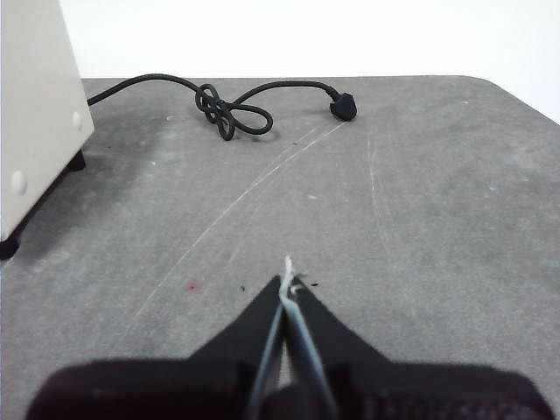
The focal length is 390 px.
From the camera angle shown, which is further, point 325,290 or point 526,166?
point 526,166

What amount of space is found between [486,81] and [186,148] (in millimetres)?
548

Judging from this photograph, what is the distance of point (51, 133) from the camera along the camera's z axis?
0.343 m

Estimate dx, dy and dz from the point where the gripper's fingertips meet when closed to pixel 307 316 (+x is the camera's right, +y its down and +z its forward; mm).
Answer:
(5, 1, -37)

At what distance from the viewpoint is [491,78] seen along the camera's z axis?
0.718 meters

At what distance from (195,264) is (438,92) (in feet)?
1.723

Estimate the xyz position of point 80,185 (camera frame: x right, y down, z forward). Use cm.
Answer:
(-20.7, -2.4, 39.7)

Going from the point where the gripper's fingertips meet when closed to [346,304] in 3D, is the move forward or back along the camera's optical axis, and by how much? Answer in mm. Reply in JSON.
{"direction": "forward", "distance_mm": 139}

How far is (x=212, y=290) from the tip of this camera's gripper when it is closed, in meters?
0.161

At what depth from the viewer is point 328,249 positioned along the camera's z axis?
0.320 metres

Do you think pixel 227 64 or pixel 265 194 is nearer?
pixel 265 194

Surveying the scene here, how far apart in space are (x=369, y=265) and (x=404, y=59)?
0.517 metres

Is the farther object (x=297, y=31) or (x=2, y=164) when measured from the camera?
(x=297, y=31)

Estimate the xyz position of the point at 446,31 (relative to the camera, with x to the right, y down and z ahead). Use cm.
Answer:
(27.1, -30.0, 67.3)

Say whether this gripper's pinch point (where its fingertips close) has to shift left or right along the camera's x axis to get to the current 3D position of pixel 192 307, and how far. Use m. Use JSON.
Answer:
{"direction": "left", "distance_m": 0.065}

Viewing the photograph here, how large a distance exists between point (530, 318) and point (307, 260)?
0.157 meters

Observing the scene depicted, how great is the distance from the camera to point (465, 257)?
31.4cm

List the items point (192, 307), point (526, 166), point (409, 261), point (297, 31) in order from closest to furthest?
1. point (192, 307)
2. point (409, 261)
3. point (526, 166)
4. point (297, 31)

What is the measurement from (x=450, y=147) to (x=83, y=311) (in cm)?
42.0

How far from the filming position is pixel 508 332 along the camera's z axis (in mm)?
255

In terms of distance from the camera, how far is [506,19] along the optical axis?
26.11 inches

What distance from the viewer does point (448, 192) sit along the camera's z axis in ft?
1.290

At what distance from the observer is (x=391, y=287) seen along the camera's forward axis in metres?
0.286

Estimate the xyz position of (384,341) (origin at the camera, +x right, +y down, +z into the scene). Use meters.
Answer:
(0.061, 0.083, 0.248)

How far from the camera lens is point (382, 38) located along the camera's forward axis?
67.6cm

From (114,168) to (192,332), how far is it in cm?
24.8

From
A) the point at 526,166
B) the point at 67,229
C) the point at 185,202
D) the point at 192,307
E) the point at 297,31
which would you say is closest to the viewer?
the point at 192,307
